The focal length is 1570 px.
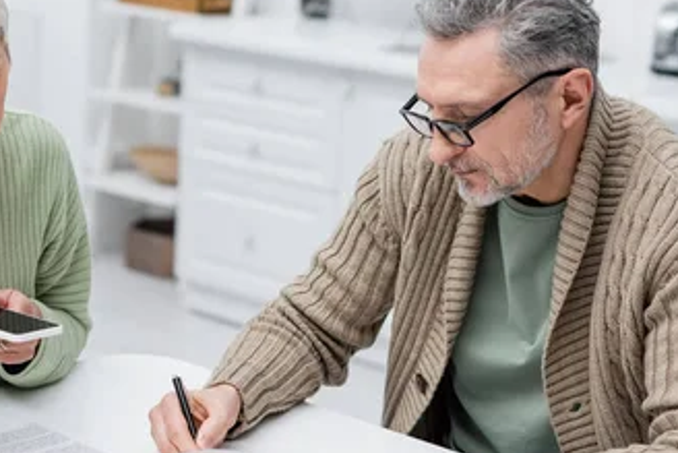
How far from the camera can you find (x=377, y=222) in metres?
2.07

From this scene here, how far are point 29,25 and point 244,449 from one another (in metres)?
3.79

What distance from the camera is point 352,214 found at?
6.89 ft

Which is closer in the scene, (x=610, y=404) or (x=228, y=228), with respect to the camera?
(x=610, y=404)

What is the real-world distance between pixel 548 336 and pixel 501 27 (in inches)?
14.7

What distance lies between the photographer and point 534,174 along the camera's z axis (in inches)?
74.4

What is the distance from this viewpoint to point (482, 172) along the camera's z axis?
6.12 feet

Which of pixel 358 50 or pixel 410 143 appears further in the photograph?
pixel 358 50

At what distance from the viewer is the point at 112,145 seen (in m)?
5.25

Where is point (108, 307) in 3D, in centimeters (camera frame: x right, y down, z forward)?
(-70, 25, 477)

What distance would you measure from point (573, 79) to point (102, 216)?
144 inches

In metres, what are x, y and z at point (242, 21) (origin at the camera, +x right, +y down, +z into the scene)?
(-0.29, -0.62, 4.78)

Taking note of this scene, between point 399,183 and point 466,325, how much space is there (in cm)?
20

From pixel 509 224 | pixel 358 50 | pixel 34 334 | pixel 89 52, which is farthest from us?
pixel 89 52

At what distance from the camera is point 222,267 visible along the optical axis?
4.67 metres

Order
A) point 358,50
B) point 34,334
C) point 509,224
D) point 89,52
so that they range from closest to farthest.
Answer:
point 34,334 → point 509,224 → point 358,50 → point 89,52

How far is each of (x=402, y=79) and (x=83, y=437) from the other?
2.42 meters

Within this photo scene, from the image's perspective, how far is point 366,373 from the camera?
4.32 metres

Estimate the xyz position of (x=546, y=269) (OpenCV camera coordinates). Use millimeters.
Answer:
(259, 55, 1987)

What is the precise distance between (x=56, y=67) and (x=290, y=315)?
346cm

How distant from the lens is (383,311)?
2120 mm

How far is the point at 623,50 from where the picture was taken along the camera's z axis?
436 centimetres
